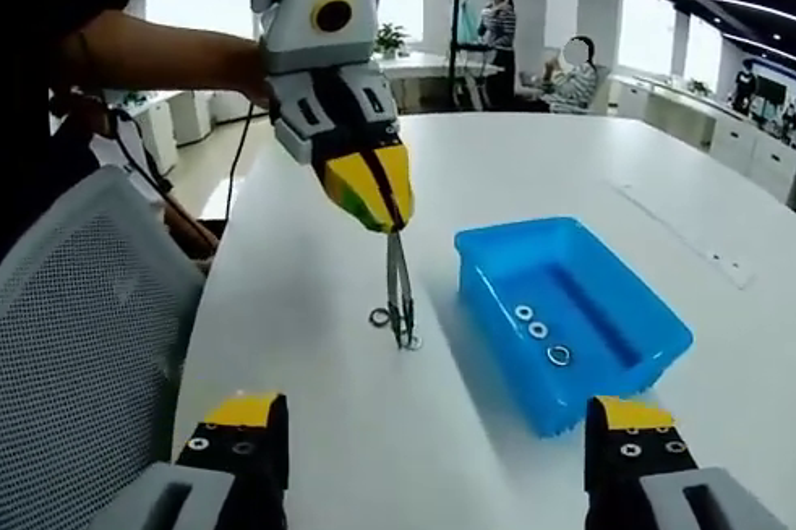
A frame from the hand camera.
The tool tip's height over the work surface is 3.1 in.
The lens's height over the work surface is 7.9 in.
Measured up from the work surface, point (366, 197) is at 4.8 in.
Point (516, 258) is 0.8 in above the work surface.
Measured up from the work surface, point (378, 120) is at 5.9 in.
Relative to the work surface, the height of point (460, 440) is 0.0 in.
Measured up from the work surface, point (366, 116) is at 6.0 in.
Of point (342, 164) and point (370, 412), point (342, 164) is higher.
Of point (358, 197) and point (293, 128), point (358, 197) is lower.
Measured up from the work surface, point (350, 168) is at 5.2 in.
